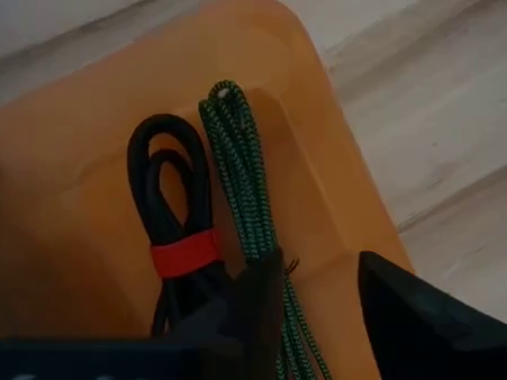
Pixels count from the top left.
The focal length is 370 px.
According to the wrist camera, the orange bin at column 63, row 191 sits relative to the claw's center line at 3 millimetres up.
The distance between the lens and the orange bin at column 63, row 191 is 170 millimetres.
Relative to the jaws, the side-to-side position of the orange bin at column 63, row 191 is 118 millimetres to the left.
